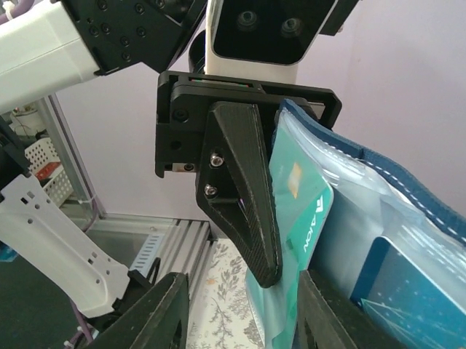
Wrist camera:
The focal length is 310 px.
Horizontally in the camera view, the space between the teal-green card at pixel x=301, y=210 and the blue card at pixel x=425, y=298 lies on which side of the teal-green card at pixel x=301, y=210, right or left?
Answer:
right
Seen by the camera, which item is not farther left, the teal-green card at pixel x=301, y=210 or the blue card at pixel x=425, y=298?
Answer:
the blue card
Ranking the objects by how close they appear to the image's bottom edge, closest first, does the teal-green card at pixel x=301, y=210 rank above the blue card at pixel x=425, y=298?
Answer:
no
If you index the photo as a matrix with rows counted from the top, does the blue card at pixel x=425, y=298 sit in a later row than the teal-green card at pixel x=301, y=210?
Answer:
yes
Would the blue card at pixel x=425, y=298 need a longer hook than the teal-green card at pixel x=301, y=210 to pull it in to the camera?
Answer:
no
